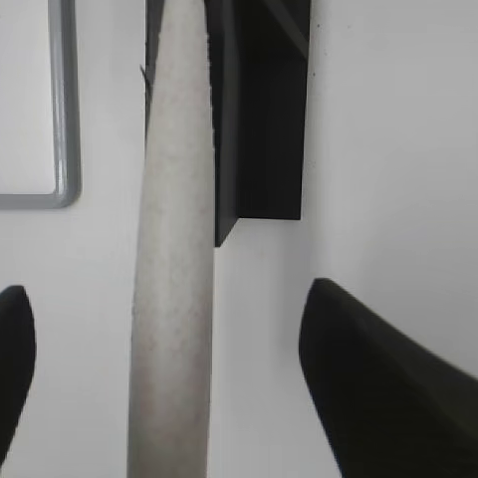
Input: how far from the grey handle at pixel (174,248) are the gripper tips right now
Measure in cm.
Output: 2.3
